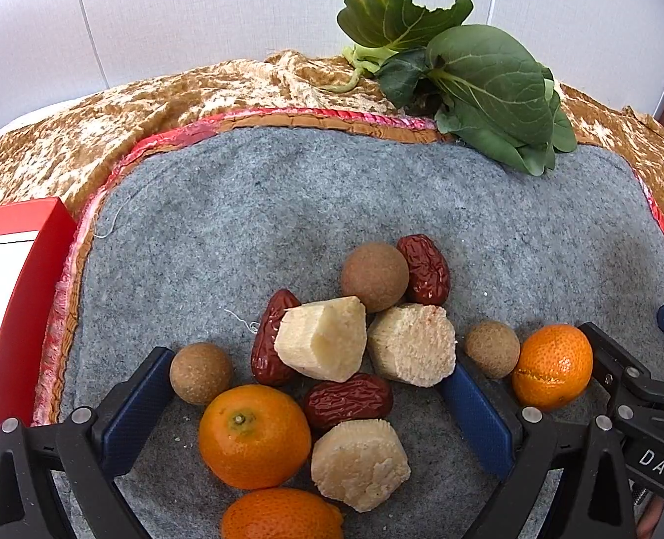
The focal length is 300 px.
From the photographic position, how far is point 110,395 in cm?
6.6

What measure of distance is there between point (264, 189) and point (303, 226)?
25mm

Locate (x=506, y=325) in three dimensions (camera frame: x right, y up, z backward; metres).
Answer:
(0.065, -0.021, -0.098)

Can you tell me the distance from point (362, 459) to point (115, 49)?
361 millimetres

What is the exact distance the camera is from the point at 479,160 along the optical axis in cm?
13.8

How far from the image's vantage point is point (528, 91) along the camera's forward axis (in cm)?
8.7

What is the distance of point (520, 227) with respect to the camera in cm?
12.4

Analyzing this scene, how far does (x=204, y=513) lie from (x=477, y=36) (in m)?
0.203

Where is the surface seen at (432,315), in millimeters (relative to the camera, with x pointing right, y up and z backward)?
(33, -15, -96)

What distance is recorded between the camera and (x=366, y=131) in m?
0.151

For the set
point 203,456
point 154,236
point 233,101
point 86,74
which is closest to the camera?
point 203,456

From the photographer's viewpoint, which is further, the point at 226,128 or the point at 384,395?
the point at 226,128

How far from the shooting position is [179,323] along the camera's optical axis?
0.101 meters

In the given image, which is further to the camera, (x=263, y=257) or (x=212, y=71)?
(x=212, y=71)

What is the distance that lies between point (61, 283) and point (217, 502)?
0.108 meters

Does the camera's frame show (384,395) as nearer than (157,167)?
Yes

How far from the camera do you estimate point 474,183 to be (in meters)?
0.133

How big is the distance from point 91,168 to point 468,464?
0.761ft

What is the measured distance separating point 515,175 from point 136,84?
315 mm

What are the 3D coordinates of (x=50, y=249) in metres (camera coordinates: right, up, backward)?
(-0.125, 0.008, -0.092)

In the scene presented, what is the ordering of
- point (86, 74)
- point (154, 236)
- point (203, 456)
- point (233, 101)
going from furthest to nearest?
1. point (86, 74)
2. point (233, 101)
3. point (154, 236)
4. point (203, 456)

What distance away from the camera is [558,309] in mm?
110

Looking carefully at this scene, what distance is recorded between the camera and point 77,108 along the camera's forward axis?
0.614 ft
